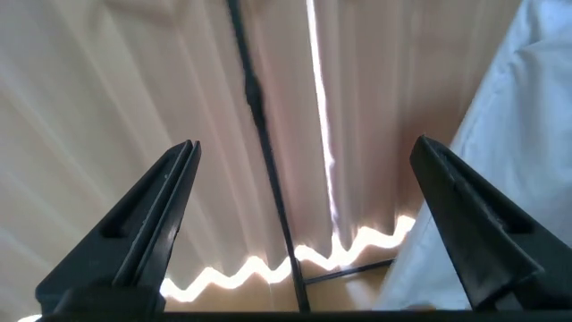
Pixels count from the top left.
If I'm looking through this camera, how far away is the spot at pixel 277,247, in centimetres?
The spot at pixel 277,247 sits about 106.3cm away.
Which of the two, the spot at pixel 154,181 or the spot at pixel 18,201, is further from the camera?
The spot at pixel 18,201 is the farther one.
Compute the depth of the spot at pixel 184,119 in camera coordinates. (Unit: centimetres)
Roughly 70.2cm from the viewpoint.
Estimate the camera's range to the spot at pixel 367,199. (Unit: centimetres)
Looks like 97.6cm.
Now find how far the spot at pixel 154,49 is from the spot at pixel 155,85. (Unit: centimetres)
Straight line: 7.4cm.
